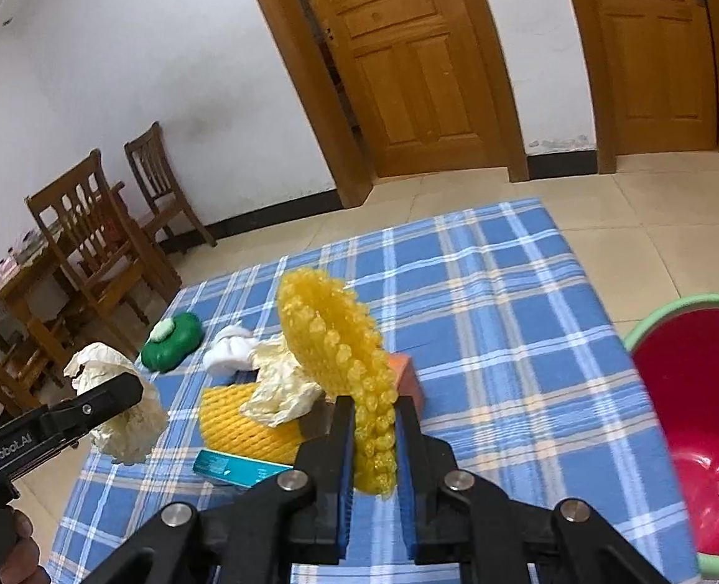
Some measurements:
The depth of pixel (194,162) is 2.114 m.
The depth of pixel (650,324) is 0.257 m.
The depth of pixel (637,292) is 0.924 m.
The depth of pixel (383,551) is 0.188 m.
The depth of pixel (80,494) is 0.304 m.
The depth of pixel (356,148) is 2.054 m.
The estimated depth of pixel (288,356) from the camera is 0.252 m.
